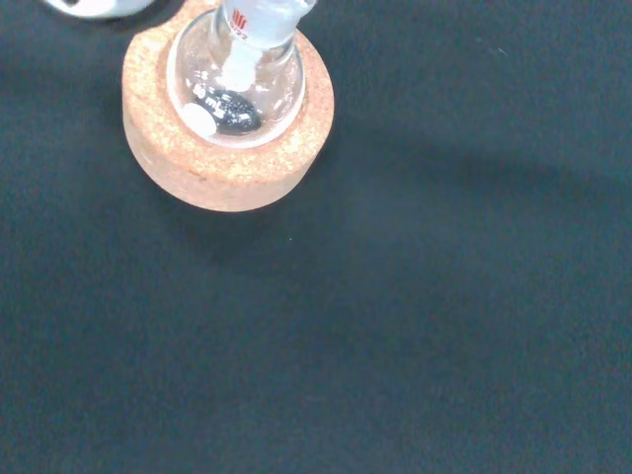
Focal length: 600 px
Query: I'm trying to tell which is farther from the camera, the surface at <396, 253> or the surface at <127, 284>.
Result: surface at <396, 253>
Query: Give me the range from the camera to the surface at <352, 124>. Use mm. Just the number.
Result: 270
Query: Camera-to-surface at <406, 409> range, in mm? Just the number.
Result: 236
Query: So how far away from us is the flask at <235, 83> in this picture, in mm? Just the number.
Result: 208
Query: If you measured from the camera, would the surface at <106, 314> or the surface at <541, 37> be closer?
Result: surface at <106, 314>
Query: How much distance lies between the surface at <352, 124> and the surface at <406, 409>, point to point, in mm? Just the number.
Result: 124
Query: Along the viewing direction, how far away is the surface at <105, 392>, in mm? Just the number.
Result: 207
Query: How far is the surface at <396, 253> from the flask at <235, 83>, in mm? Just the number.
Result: 98
